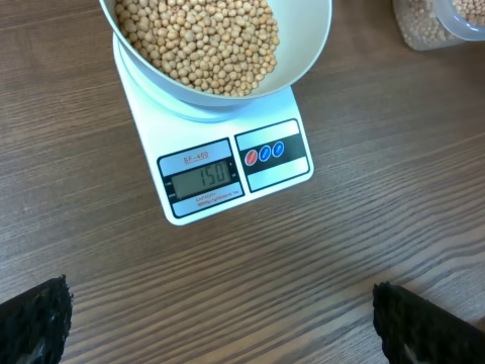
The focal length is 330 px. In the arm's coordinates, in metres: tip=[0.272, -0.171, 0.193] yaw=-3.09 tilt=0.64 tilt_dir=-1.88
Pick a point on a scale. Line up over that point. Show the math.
Scale: pixel (227, 153)
Going straight down, the gripper lands at: (169, 250)
Gap right in the image ≈ 0.048 m
Gap up in the image ≈ 0.088 m
Image right, in the arm's axes = (cos(yaw), sin(yaw)) = (cos(-3.09), sin(-3.09)) = (-0.999, -0.052)
Image up, in the arm's axes = (-sin(yaw), cos(yaw)) = (0.052, -0.999)
Move = gap right × image right + gap up × image up = 0.048 × (-0.999, -0.052) + 0.088 × (0.052, -0.999) = (-0.043, -0.090) m
Goal = tip + move = (0.272, -0.171) + (-0.043, -0.090) = (0.229, -0.261) m
Length of the move = √((-0.043)² + (-0.090)²) = 0.100 m
Lined up to begin with (within 0.02 m)? 0.100 ≥ 0.02, so no
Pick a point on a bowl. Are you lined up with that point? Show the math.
Bowl: pixel (304, 16)
Going straight down, the gripper lands at: (169, 250)
Gap right in the image ≈ 0.095 m
Gap up in the image ≈ 0.191 m
Image right, in the arm's axes = (cos(yaw), sin(yaw)) = (cos(-3.09), sin(-3.09)) = (-0.999, -0.052)
Image up, in the arm's axes = (-sin(yaw), cos(yaw)) = (0.052, -0.999)
Move = gap right × image right + gap up × image up = 0.095 × (-0.999, -0.052) + 0.191 × (0.052, -0.999) = (-0.085, -0.196) m
Goal = tip + move = (0.272, -0.171) + (-0.085, -0.196) = (0.187, -0.367) m
Length of the move = √((-0.085)² + (-0.196)²) = 0.214 m
Lined up (within 0.02 m)? 0.214 ≥ 0.02, so no
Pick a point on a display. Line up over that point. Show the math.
Display: pixel (207, 177)
Going straight down, the gripper lands at: (169, 250)
Gap right in the image ≈ 0.029 m
Gap up in the image ≈ 0.065 m
Image right, in the arm's axes = (cos(yaw), sin(yaw)) = (cos(-3.09), sin(-3.09)) = (-0.999, -0.052)
Image up, in the arm's axes = (-sin(yaw), cos(yaw)) = (0.052, -0.999)
Move = gap right × image right + gap up × image up = 0.029 × (-0.999, -0.052) + 0.065 × (0.052, -0.999) = (-0.026, -0.066) m
Goal = tip + move = (0.272, -0.171) + (-0.026, -0.066) = (0.246, -0.237) m
Length of the move = √((-0.026)² + (-0.066)²) = 0.071 m
Lined up to begin with (within 0.02 m)? 0.071 ≥ 0.02, so no
